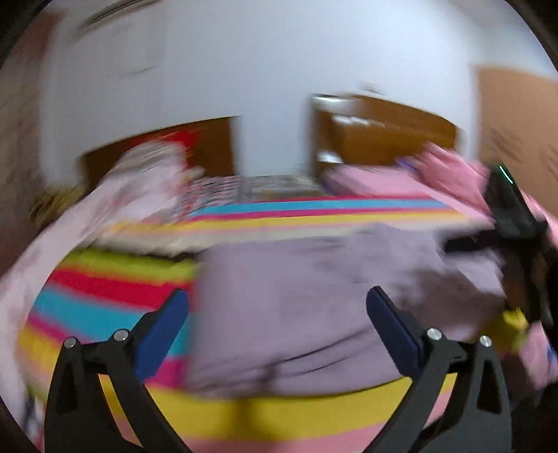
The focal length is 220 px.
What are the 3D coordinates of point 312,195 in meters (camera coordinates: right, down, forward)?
(0.222, -0.219, 1.364)

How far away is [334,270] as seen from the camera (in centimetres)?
27.5

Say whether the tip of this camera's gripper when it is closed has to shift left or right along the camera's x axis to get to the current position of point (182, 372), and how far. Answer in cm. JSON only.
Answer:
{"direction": "left", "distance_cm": 9.9}

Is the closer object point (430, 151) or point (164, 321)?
point (164, 321)

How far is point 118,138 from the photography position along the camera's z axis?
4.234 ft

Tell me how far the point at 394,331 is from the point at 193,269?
316 mm

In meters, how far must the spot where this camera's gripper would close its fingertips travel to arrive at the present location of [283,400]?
0.121

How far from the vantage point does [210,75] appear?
123.7 centimetres

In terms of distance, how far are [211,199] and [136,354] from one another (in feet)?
3.942

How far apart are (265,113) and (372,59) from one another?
1.108 m

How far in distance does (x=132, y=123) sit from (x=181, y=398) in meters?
1.850

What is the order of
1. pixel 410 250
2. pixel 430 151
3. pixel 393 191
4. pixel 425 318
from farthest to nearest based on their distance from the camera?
pixel 430 151 → pixel 393 191 → pixel 410 250 → pixel 425 318

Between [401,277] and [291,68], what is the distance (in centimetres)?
165.0

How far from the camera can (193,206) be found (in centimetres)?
109.8

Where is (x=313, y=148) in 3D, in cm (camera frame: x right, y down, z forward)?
(28.1, -64.8, 162.2)

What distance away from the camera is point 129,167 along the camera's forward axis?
3.562 feet

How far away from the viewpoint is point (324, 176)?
5.127 feet

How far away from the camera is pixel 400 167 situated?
5.055ft

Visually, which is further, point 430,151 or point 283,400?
point 430,151

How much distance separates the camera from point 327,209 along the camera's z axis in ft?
1.773

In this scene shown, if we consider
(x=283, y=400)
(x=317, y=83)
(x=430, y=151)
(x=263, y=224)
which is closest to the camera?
(x=283, y=400)

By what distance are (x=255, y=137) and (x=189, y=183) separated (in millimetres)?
606

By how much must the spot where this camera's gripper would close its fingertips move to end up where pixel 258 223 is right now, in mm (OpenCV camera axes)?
(-43, -47, 347)

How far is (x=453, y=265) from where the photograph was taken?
0.967 ft

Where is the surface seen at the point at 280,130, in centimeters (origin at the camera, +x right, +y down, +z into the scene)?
(2.1, -75.4, 152.3)

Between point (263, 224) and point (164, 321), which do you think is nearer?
point (164, 321)

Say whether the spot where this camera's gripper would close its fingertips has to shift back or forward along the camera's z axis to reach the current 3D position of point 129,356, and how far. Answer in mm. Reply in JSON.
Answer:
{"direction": "back", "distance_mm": 72}
